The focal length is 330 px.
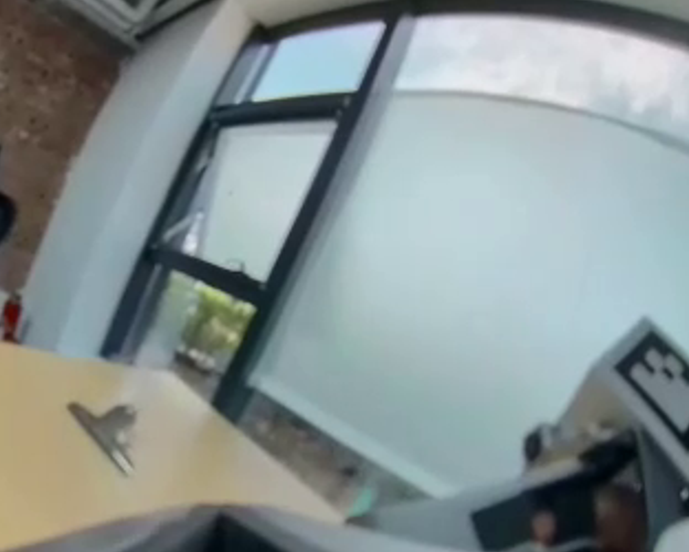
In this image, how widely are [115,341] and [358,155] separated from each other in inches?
59.24

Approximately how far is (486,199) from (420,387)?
61.2 centimetres

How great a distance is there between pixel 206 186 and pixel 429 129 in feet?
3.671

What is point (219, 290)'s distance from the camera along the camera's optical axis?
4.289 feet

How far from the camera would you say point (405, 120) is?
1328 millimetres

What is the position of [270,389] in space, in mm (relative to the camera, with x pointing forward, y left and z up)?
(1111, 244, -398)

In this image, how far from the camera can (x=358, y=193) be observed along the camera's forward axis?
1290mm

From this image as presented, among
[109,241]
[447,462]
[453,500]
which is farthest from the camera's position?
[109,241]

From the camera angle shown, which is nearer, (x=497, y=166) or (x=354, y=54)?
(x=497, y=166)

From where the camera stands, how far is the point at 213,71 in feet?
5.555

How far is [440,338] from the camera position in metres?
1.017

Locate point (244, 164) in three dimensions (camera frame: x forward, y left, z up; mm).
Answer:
(1637, 472, 578)

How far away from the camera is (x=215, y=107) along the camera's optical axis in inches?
68.05

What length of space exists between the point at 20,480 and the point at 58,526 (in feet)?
0.246

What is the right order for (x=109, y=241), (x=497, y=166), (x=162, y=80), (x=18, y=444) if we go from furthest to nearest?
(x=162, y=80), (x=109, y=241), (x=497, y=166), (x=18, y=444)

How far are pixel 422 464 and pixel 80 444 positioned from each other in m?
0.888

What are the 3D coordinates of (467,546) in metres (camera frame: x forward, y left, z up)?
(0.104, -0.053, -0.094)

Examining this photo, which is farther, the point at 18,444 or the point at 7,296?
the point at 7,296

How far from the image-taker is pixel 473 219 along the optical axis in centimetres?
110.4

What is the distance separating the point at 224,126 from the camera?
172.5cm

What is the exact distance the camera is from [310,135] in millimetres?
1518

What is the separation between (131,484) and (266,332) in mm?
808

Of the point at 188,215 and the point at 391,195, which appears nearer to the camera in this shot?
the point at 391,195
